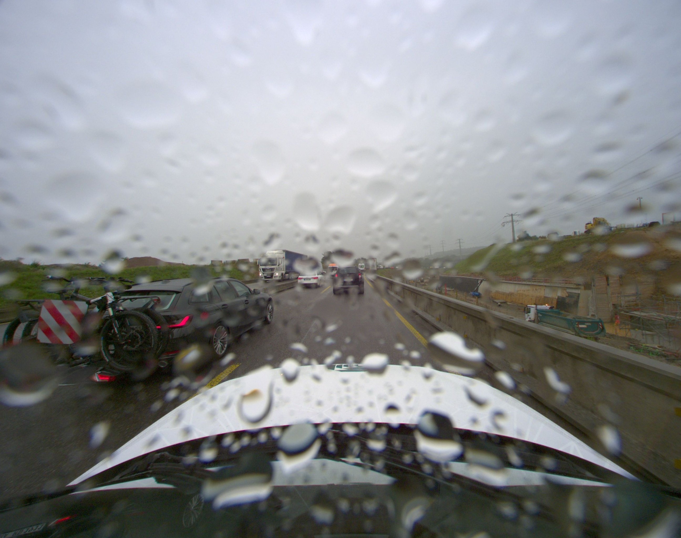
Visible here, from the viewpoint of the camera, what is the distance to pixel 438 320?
6.10m

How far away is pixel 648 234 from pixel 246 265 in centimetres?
7619

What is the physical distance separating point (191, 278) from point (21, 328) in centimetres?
234

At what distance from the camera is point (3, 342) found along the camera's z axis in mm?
2613

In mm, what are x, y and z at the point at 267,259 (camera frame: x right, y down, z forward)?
(-9778, -1034, 31892)

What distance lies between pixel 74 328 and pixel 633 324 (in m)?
48.7

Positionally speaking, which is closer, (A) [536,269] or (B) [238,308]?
(B) [238,308]

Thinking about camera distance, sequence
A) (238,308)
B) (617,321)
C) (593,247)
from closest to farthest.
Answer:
(238,308)
(617,321)
(593,247)

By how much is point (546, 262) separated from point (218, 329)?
77252 mm

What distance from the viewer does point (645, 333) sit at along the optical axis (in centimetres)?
2889

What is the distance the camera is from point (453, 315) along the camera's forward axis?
16.8ft

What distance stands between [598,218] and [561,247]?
11.4m

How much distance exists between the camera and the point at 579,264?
164 feet

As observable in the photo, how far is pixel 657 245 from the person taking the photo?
43.5m

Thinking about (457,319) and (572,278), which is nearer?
(457,319)

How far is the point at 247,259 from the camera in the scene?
6027 centimetres

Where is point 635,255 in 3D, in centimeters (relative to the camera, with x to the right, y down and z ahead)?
(4967, -195, 4364)

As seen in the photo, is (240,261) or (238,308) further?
(240,261)

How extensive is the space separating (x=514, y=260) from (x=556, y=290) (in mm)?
35593

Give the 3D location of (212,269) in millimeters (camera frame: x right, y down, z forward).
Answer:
(-20268, 372, 38915)

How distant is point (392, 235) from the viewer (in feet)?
139

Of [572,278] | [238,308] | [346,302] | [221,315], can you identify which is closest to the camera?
[221,315]

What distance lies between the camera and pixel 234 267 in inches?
1810
